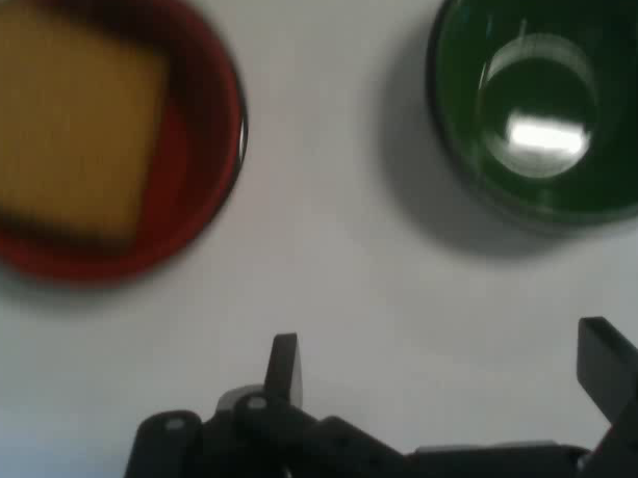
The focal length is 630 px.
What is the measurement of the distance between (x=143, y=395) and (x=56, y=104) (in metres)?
0.169

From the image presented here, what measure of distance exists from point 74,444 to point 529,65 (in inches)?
13.50

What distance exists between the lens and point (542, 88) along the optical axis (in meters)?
0.373

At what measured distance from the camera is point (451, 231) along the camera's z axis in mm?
375

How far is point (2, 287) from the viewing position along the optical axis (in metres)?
0.366

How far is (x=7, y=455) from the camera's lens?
362 millimetres

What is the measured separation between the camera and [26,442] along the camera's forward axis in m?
0.363

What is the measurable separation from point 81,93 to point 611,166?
294mm

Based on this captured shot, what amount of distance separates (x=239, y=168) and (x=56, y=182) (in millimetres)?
96

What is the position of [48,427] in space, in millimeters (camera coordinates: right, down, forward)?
(-154, 108, 363)

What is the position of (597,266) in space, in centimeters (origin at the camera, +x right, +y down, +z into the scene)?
(16.6, 1.6, 37.7)

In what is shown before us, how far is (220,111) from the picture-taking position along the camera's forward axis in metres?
0.354

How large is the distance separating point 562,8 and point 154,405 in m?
0.328

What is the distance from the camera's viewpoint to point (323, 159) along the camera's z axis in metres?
0.375

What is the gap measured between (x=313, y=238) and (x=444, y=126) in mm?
102

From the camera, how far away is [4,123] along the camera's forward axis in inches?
13.10

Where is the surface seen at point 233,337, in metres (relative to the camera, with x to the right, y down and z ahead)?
(-0.050, 0.058, 0.369)

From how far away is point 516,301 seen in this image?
374 millimetres
